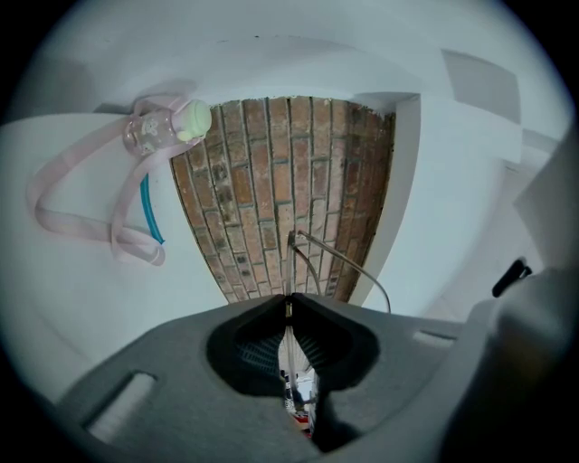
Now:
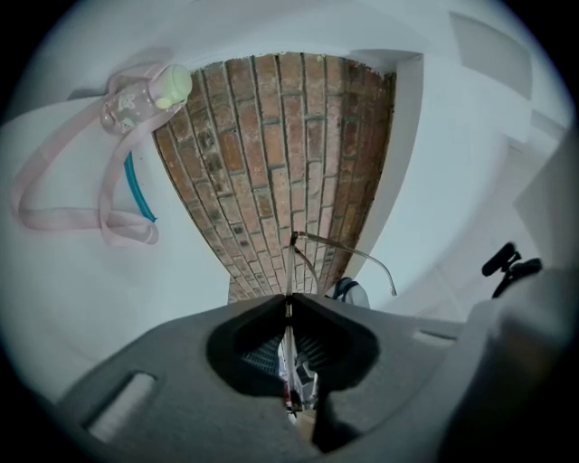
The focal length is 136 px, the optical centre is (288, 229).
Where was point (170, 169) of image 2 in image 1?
[183, 195]
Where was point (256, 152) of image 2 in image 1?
[265, 188]
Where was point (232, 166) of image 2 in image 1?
[241, 199]
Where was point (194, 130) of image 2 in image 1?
[209, 162]
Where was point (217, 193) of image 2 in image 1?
[225, 223]
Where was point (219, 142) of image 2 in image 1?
[231, 176]
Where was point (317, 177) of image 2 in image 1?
[320, 213]
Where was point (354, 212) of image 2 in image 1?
[355, 247]
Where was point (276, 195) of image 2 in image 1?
[280, 229]
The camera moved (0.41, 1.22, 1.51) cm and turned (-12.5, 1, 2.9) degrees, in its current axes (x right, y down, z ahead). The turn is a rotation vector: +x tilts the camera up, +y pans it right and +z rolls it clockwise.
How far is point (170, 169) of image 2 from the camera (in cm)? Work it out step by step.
Same point in image 1: (183, 195)
Lens distortion: too large to triangulate
Depth ≈ 31.6 cm
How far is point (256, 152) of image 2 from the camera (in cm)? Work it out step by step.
Same point in image 1: (265, 188)
Lens distortion: too large to triangulate
Depth ≈ 34.7 cm
